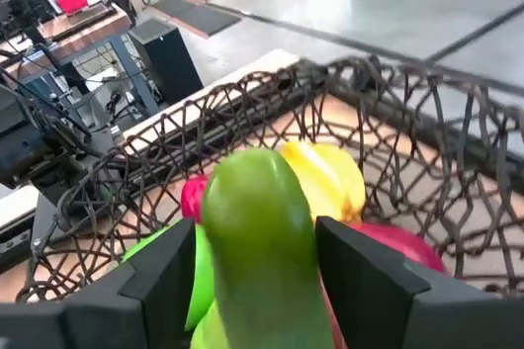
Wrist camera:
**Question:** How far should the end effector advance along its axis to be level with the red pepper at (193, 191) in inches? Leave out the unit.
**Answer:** 6.2

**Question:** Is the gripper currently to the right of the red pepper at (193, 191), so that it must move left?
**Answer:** Yes

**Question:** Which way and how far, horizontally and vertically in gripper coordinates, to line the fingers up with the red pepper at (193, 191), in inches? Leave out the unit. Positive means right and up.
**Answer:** (-1.6, -2.0)

